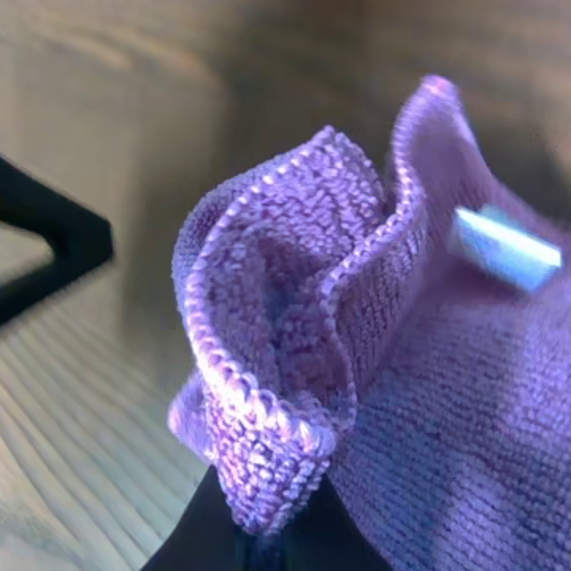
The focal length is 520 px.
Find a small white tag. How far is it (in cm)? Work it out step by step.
Position in the image: (506, 251)
Opposite edges: (487, 273), (517, 223)
Size in the image = √((517 − 487)² + (273 − 223)²) = 58 px
True size ≈ 1.5 cm
Depth = focal length × true size / size in the image = 520 × 1.5 / 58 = 13.4 cm
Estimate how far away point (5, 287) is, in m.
0.127
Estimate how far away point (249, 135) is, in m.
0.197
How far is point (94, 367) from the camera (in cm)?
20.1
